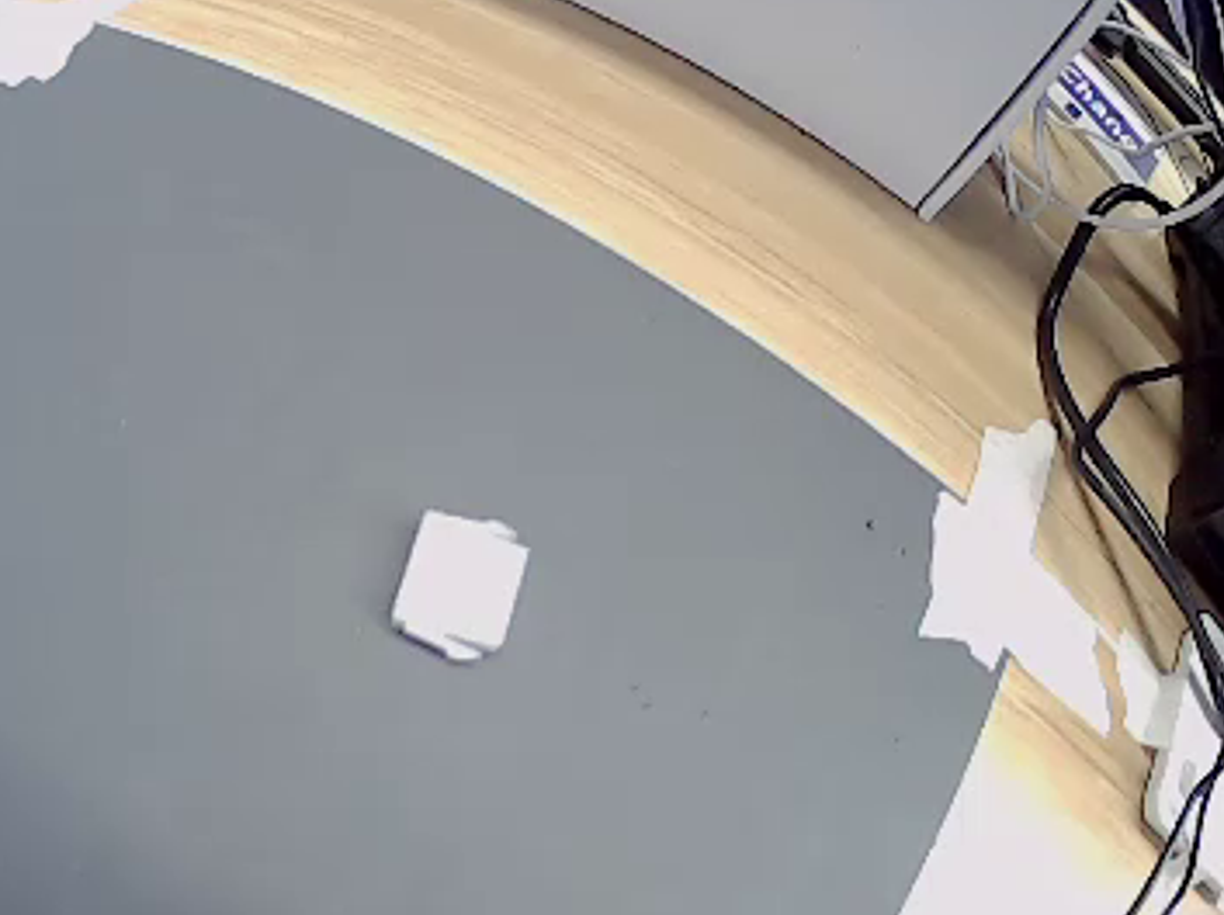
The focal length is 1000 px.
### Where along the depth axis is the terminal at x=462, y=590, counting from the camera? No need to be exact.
Approx. 8 inches

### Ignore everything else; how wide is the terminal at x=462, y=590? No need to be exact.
Approx. 1 inch

